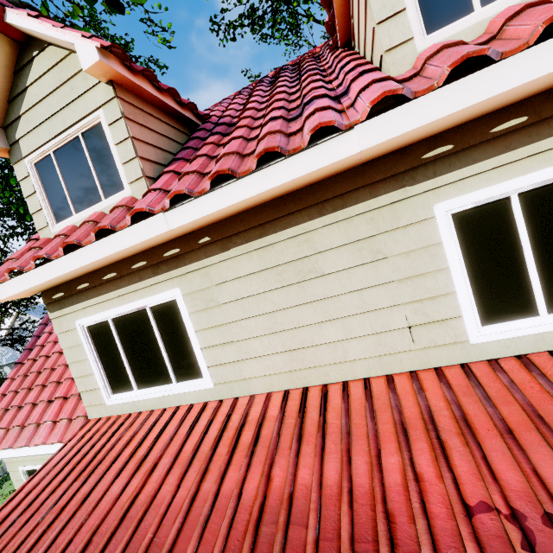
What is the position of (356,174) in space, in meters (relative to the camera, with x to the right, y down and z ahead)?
(0.79, -1.01, 2.75)

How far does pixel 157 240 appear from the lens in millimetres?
3260

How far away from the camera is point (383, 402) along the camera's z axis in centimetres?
267

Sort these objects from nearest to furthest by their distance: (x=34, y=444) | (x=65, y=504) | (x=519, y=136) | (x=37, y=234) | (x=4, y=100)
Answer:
(x=519, y=136) → (x=65, y=504) → (x=4, y=100) → (x=37, y=234) → (x=34, y=444)

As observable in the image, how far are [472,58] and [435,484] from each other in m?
3.35

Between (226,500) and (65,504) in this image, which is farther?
(65,504)

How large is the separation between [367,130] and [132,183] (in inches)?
113

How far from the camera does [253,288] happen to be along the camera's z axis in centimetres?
327

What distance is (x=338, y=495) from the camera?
206cm

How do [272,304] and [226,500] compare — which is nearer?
[226,500]

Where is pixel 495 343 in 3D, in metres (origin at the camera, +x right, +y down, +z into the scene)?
(2.09, 0.64, 2.64)

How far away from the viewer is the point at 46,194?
13.2 ft

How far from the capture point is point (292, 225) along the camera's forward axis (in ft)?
9.89

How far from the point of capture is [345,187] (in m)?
2.79

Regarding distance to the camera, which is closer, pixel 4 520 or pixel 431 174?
pixel 431 174

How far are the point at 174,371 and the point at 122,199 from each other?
241cm

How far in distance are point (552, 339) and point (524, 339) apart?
0.67 ft

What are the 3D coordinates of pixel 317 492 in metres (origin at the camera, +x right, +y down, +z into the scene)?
(0.31, 1.65, 2.11)

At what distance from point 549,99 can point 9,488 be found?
1830 cm

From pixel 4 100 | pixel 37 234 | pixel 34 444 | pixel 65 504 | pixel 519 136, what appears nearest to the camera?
pixel 519 136

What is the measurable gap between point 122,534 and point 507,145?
4.75 m

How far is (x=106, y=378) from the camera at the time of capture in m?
4.29

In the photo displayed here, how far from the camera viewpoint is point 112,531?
2451 mm
